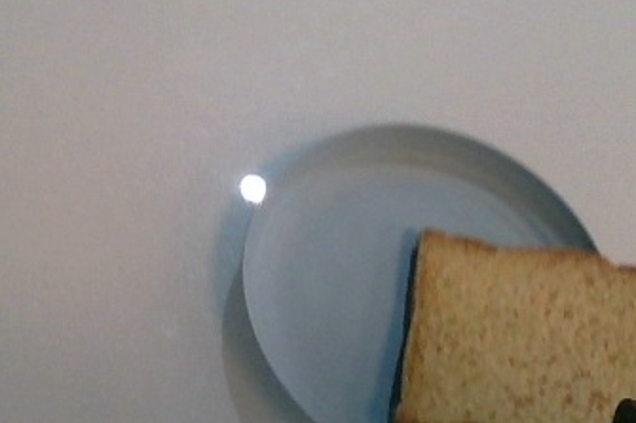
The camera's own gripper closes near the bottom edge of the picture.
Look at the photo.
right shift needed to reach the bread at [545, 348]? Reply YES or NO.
YES

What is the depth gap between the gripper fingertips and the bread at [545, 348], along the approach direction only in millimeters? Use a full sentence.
To be level with the bread at [545, 348], the gripper must still advance 212 mm.

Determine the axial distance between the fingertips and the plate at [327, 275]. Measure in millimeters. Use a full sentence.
In the gripper's forward direction, the gap from the tips to the plate at [327, 275] measures 269 mm.

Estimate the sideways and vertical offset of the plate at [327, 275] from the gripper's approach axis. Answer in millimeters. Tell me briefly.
Go 49 mm to the right and 142 mm down.

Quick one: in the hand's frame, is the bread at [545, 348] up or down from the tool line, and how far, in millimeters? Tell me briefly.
You'd move 149 mm down.

